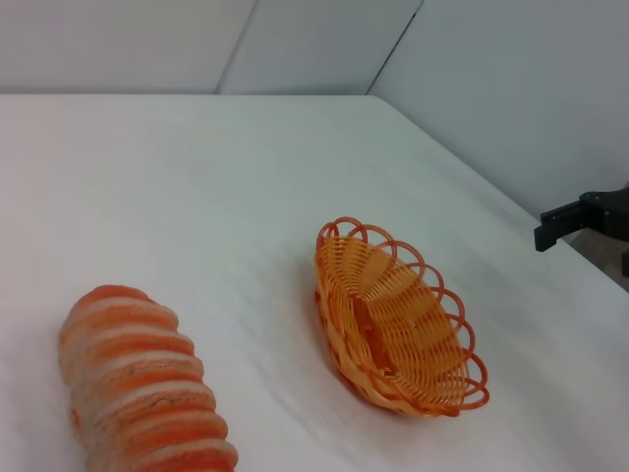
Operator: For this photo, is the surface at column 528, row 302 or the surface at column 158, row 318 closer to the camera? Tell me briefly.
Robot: I'd say the surface at column 158, row 318.
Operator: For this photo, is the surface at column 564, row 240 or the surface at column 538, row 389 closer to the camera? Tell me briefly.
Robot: I'd say the surface at column 538, row 389.
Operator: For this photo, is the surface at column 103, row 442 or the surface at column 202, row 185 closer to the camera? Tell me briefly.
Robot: I'd say the surface at column 103, row 442.
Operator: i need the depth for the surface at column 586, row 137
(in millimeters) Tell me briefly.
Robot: The camera is 811 mm from the surface at column 586, row 137.
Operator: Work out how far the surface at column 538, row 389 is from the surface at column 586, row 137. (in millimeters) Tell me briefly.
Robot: They're about 437 mm apart.
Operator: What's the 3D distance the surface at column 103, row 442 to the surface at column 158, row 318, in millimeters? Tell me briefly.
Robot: Just about 72 mm.
